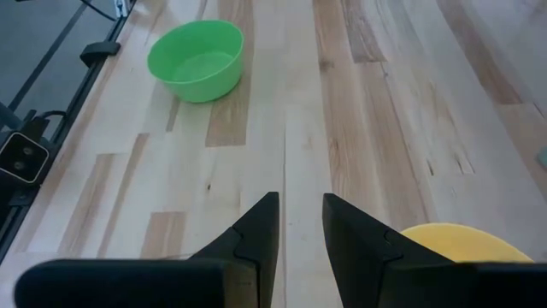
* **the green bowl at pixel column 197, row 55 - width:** 4.6 inches.
